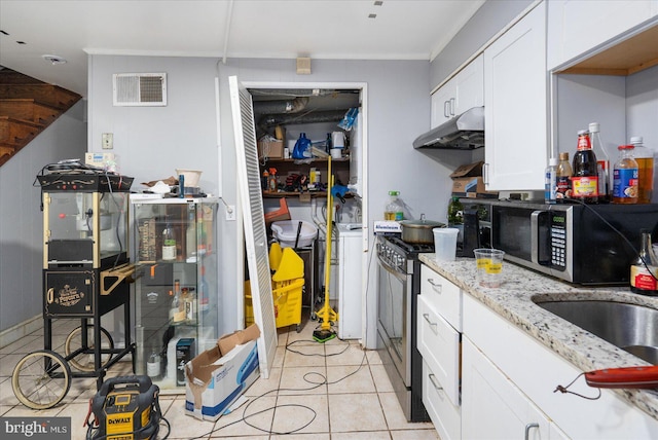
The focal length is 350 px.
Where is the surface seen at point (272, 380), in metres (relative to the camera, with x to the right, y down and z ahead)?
(-0.39, 1.11, 2.40)

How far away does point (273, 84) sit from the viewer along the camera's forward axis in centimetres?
281

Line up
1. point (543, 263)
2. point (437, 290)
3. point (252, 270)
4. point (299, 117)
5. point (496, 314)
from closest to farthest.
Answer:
point (496, 314), point (543, 263), point (437, 290), point (252, 270), point (299, 117)

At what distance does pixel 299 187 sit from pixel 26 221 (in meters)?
2.61

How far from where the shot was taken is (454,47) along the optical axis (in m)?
2.37

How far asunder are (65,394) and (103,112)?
1991 mm

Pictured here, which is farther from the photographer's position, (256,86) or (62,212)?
(256,86)

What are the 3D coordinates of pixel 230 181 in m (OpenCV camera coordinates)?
(-0.80, -0.31, 2.83)

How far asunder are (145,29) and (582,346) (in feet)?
9.54

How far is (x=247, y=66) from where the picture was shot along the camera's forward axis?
2.80m

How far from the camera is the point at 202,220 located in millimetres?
2588

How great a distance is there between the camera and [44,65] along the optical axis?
2955 mm

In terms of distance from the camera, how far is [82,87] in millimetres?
3535

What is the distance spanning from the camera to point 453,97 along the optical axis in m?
2.39

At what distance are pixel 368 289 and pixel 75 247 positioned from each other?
2.07 meters

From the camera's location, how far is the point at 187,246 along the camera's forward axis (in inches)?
96.0

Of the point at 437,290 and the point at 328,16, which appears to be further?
the point at 328,16

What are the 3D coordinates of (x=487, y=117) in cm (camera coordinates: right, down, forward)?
(87, -56, 192)

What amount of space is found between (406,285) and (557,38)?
1304mm

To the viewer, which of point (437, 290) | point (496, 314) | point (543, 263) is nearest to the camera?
point (496, 314)

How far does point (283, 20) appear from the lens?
227 centimetres

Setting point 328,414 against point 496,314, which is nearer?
point 496,314

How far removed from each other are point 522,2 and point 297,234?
261 centimetres
